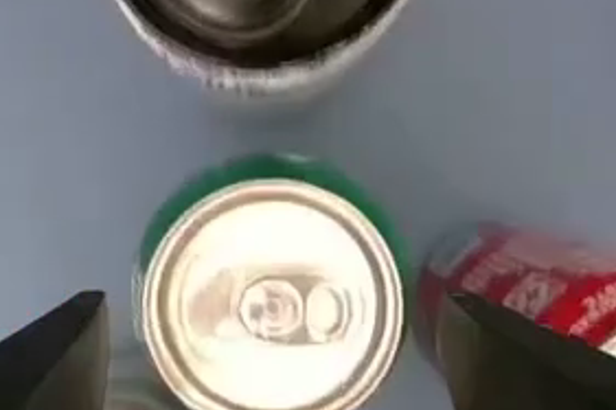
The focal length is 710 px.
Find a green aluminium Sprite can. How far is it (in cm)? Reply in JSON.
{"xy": [268, 279], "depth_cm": 15.0}
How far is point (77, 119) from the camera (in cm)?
27.5
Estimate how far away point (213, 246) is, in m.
0.151
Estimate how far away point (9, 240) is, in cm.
27.9
